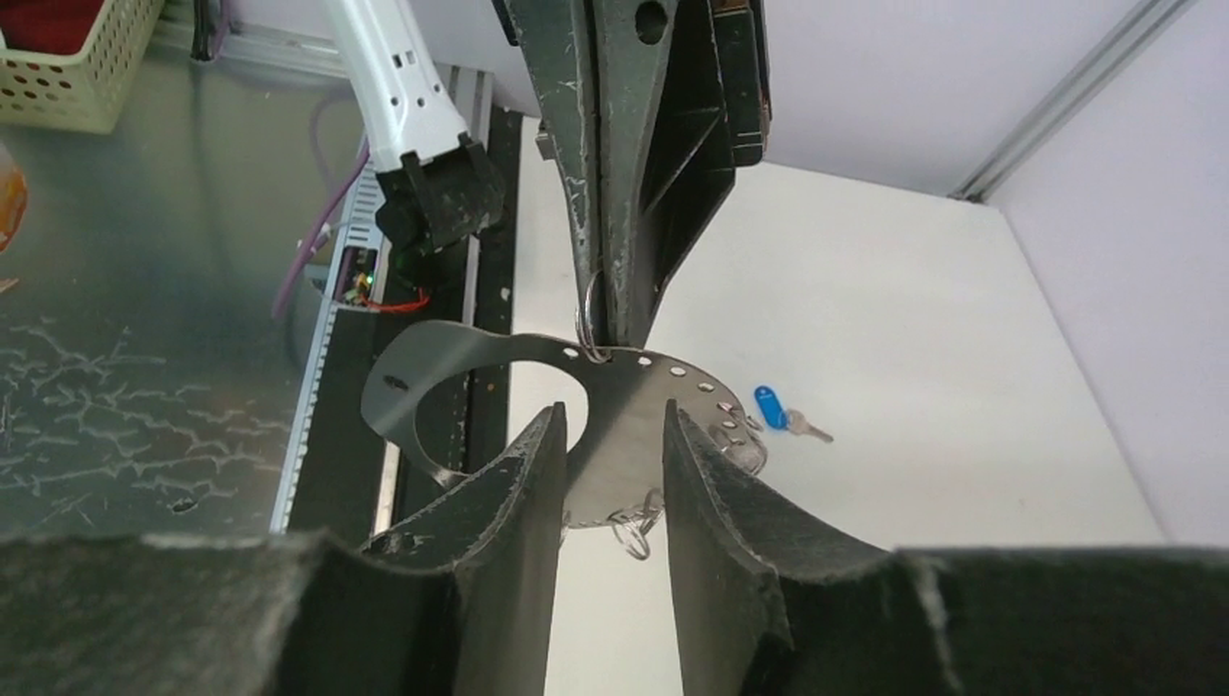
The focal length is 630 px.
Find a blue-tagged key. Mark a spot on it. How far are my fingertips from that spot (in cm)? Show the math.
Where the fingertips would meet: at (612, 419), depth: about 14.9 cm
Blue-tagged key: at (765, 398), depth: about 61.0 cm
Ahead = object depth - fingertip depth = 61.0 - 14.9 = 46.1 cm
Right of the fingertips: about 14.4 cm
Down from the fingertips: about 3.1 cm
Total distance = sqrt(ahead^2 + right^2 + down^2) = sqrt(46.1^2 + 14.4^2 + 3.1^2) = 48.4 cm
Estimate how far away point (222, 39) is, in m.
0.662
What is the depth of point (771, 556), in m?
0.069
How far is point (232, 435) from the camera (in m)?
0.461
